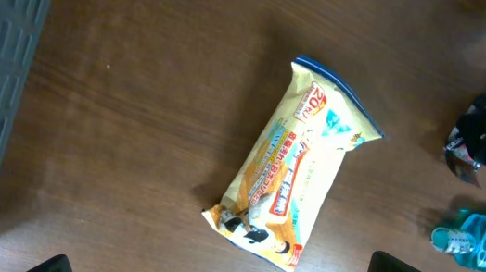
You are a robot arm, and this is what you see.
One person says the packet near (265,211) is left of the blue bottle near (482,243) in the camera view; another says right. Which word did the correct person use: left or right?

left

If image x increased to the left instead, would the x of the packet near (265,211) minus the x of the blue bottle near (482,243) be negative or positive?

positive

